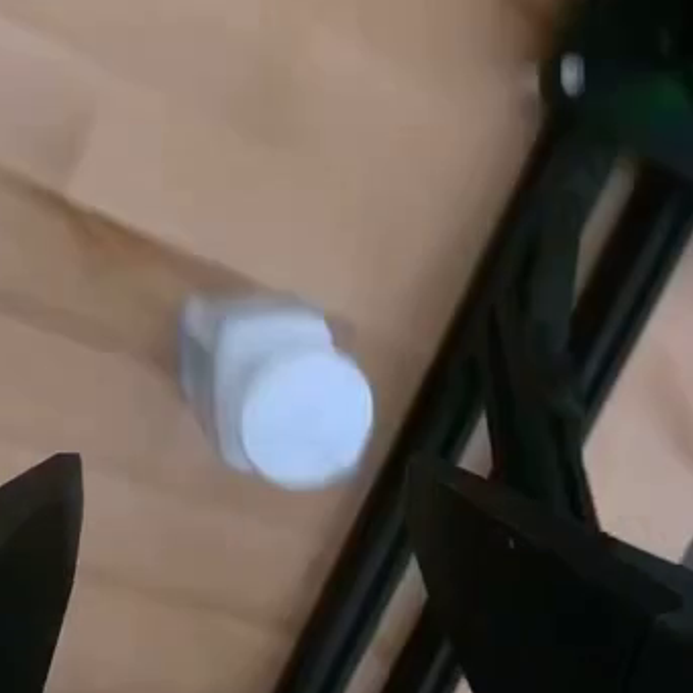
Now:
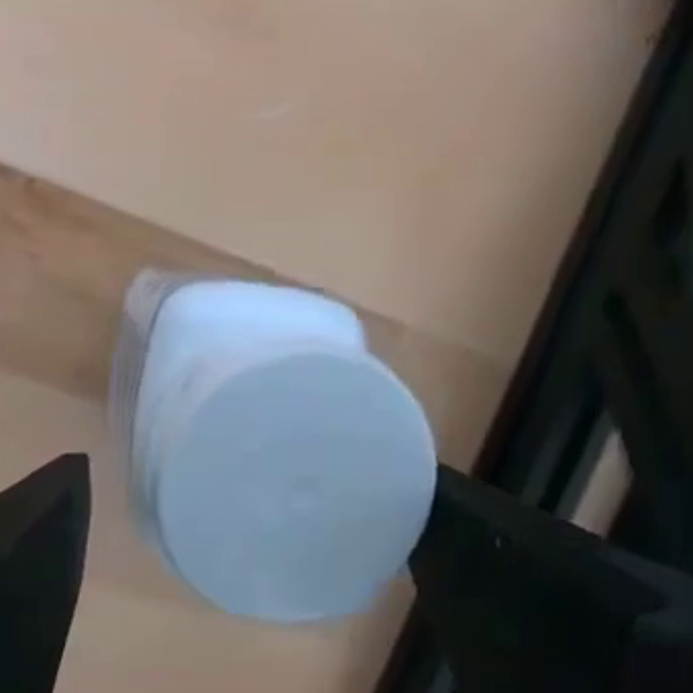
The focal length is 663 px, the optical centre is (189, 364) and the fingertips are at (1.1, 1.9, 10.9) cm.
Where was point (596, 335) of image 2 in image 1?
[481, 335]
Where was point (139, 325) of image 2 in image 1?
[201, 335]
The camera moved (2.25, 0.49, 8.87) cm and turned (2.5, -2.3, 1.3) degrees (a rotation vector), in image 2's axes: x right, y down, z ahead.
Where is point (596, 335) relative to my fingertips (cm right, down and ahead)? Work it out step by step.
In image 1: (481, 335)
Lens distortion: small
Without the rotation = (481, 335) rotated by (-2.5, 2.3, -1.3) degrees = (513, 357)
Shift in x = 513 − 596 = -83 px
Pixels from centre = 513 − 189 = 324 px
Depth = (focal length × move right − pixels from centre × move ahead) / shift = (663 × 2.25 − 324 × 8.87) / (-83) = (1491.75 − 2873.88) / (-83) = -1382.13 / (-83) = 16.7 cm
Right of the camera = (x − centre x) × depth / focal length = (596 − 189) × 16.7 / 663 = 10.3 cm
Down from the camera = (y − centre y) × depth / focal length = (335 − 364) × 16.7 / 663 = -0.7 cm
From the fingertips = (right, down, depth) − fingertips = (10.3, -0.7, 16.7) − (1.1, 1.9, 10.9) = (9.2, -2.6, 5.8) cm
Between the fingers? no
